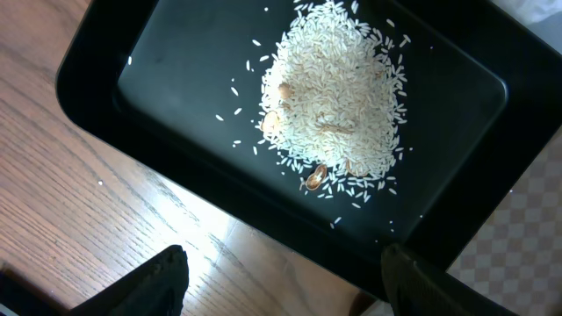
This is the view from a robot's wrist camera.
### The black tray @ (483, 100), left or right of the fingertips, and how much?
1: left by 14.7 cm 2: right by 14.7 cm
2

### Along the gripper frame's vertical axis, how far is the black tray @ (483, 100) from where the gripper points, in centimeters?
up by 1.9 cm

### The black tray @ (483, 100): how far in front of the fingers, along the direction the hand points?
1: 62.6 cm 2: 13.5 cm 3: 6.3 cm 4: 29.0 cm
2

